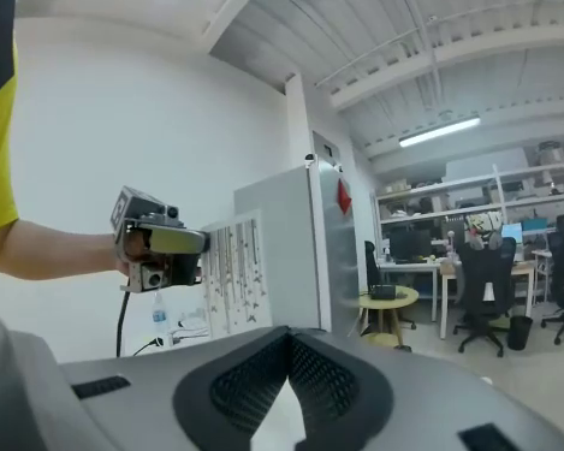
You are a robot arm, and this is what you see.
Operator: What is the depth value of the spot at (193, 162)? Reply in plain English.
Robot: Looking through the camera, the spot at (193, 162) is about 102 cm away.
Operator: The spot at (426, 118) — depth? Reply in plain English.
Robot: The depth at the spot at (426, 118) is 218 cm.
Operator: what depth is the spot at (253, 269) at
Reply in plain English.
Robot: Seen from the camera, the spot at (253, 269) lies at a depth of 15 cm.
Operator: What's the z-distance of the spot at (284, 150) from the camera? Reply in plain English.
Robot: The camera is separated from the spot at (284, 150) by 161 cm.
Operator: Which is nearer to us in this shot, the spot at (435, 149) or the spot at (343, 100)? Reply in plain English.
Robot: Between the spot at (435, 149) and the spot at (343, 100), the one closer to the camera is the spot at (343, 100).
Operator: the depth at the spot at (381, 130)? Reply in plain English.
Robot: The distance from the camera to the spot at (381, 130) is 271 cm.
